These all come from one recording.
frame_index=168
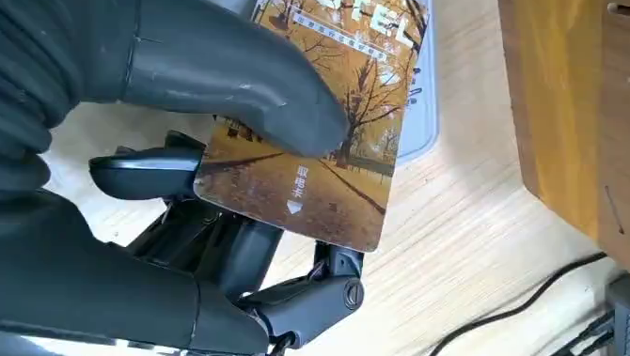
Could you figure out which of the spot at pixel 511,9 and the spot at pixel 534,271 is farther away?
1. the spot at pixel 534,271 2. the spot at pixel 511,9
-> 1. the spot at pixel 534,271
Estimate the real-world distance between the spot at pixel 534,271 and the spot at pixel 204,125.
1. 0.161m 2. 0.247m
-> 2. 0.247m
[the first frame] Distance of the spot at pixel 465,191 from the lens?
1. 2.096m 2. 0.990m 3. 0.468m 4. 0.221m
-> 4. 0.221m
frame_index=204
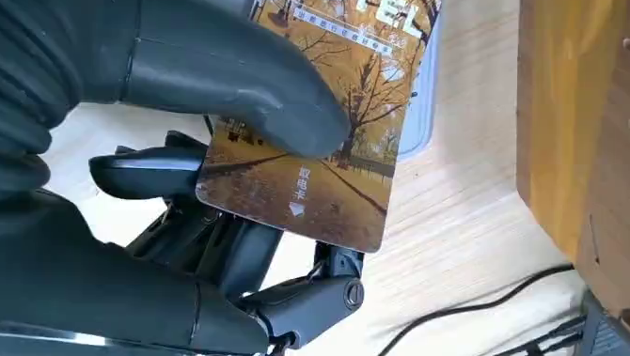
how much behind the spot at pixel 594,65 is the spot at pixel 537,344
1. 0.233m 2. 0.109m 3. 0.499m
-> 1. 0.233m
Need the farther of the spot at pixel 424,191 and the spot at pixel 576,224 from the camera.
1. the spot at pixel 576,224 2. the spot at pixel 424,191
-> 2. the spot at pixel 424,191
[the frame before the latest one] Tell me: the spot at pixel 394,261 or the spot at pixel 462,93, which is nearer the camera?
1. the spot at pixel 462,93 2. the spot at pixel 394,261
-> 1. the spot at pixel 462,93
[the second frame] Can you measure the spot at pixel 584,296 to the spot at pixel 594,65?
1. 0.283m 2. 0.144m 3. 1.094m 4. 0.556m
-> 1. 0.283m
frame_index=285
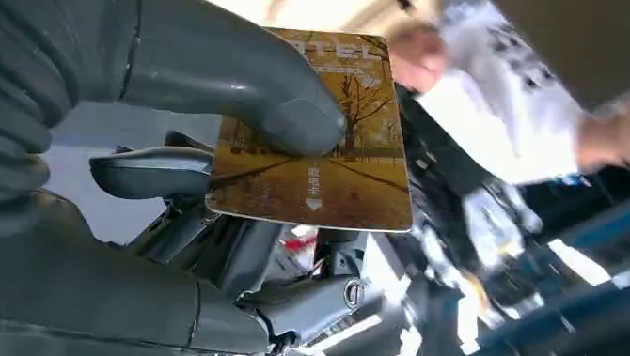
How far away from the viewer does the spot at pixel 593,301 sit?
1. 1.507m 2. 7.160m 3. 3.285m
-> 3. 3.285m
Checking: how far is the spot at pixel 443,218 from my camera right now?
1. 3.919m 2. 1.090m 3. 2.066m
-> 3. 2.066m
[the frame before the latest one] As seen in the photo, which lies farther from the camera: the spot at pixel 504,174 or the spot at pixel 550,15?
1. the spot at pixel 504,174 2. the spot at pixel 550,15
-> 1. the spot at pixel 504,174
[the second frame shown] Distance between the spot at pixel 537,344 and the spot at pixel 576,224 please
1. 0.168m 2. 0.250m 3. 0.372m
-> 2. 0.250m
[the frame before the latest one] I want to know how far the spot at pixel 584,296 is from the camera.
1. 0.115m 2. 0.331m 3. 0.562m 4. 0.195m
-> 2. 0.331m
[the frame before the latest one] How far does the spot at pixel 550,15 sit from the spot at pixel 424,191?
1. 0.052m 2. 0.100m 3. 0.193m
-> 2. 0.100m
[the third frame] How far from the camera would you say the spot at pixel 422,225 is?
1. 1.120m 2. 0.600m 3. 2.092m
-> 3. 2.092m
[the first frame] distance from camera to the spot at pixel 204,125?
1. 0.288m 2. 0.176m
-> 2. 0.176m
